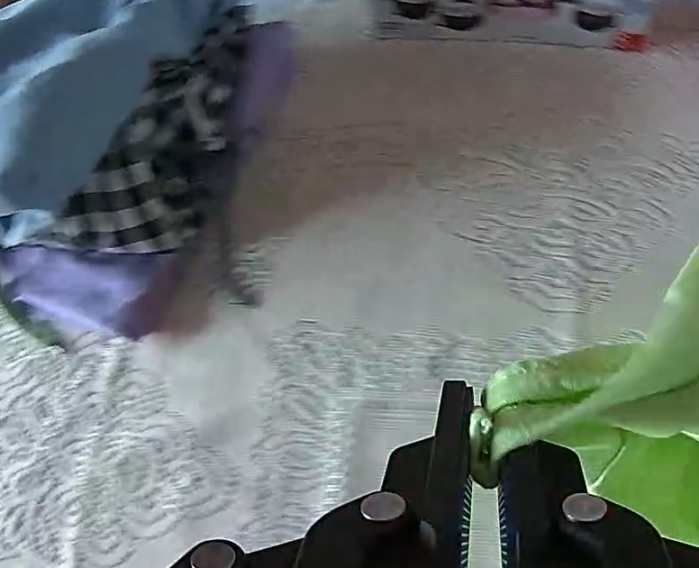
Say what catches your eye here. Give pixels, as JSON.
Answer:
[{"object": "lace tablecloth", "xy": [437, 201]}]

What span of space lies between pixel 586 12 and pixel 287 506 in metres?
0.343

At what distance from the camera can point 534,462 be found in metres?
0.089

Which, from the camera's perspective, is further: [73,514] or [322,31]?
[322,31]

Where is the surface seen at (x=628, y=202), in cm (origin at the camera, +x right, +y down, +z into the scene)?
(14.1, -4.1, 25.5)

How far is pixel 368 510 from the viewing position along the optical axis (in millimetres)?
78

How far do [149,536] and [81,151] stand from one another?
184 mm

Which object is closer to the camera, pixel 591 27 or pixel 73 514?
pixel 73 514

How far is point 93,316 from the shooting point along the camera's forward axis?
0.287 metres

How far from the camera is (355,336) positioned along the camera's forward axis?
253 millimetres

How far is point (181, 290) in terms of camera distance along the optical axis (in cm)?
28.7

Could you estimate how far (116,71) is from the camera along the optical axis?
0.257 metres

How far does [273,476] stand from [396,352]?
0.255 feet

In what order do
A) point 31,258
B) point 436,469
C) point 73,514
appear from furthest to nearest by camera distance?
point 31,258
point 73,514
point 436,469

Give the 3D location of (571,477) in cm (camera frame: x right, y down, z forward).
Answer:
(3.6, 3.4, 8.5)

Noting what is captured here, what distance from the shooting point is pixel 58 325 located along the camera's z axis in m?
0.294

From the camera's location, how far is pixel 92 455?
252 millimetres

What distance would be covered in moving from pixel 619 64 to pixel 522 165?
114mm
